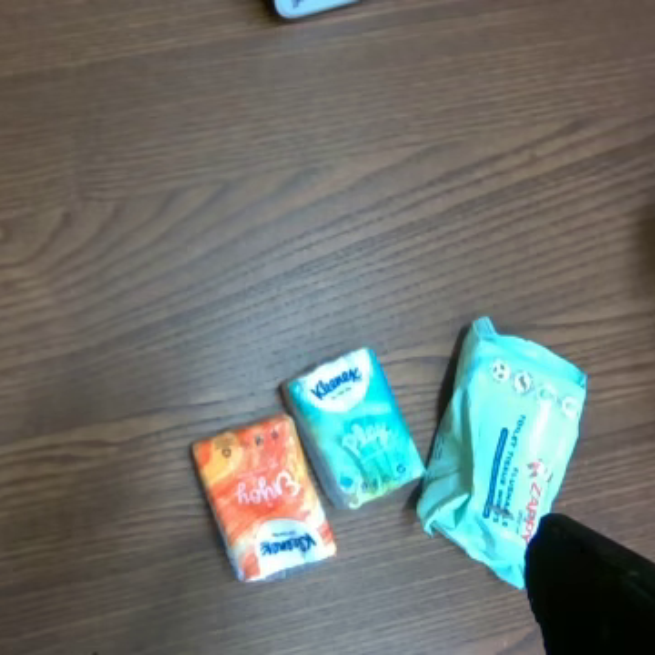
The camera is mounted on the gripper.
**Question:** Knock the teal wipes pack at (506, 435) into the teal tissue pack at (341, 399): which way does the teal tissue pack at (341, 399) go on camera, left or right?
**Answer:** left

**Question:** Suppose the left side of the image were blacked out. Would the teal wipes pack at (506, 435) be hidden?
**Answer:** no

